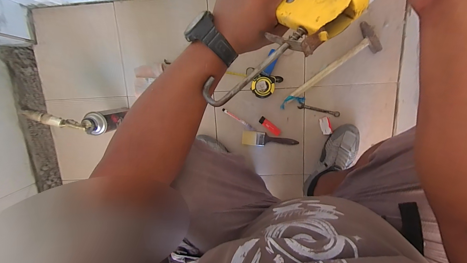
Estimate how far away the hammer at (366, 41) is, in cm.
66.4
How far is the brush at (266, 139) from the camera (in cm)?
72.5
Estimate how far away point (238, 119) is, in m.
0.72
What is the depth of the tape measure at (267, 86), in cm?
68.0
